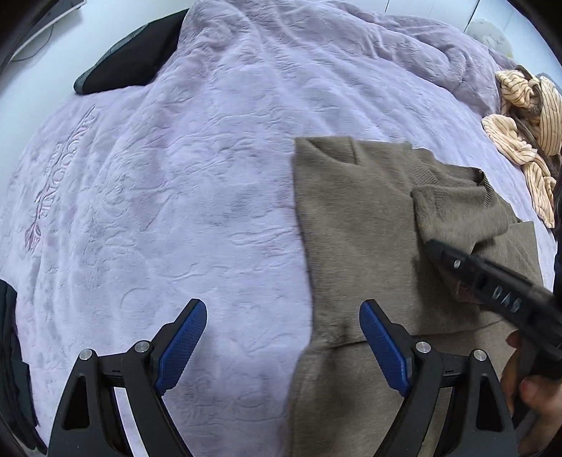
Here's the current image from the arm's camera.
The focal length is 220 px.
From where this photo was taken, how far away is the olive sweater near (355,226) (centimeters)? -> Looking through the camera, the olive sweater near (355,226) is about 16.4cm away.
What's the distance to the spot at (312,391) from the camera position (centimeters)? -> The distance from the camera to the spot at (312,391) is 12.1cm.
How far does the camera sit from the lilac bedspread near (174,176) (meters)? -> The estimated depth of the lilac bedspread near (174,176) from the camera is 0.176m.
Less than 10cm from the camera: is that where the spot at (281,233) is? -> nope
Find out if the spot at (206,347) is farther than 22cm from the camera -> nope
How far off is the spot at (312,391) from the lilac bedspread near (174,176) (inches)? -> The vector from the lilac bedspread near (174,176) to the spot at (312,391) has a length of 8.1in.
